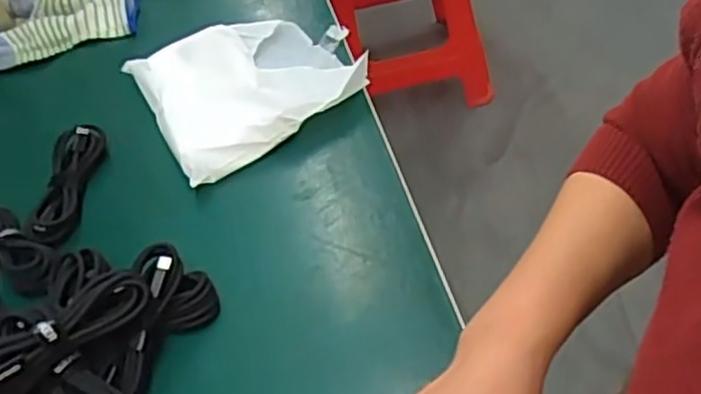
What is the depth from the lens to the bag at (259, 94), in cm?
61.8
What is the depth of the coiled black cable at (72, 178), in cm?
54.7
